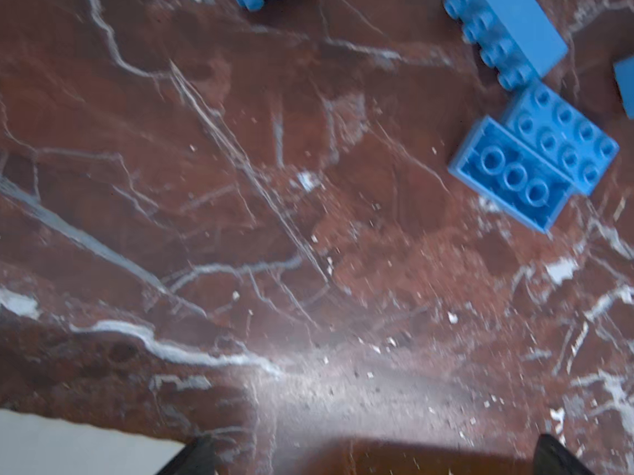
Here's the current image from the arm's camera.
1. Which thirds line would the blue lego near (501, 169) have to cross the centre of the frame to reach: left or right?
Left.
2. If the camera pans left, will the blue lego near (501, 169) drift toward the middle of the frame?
No.
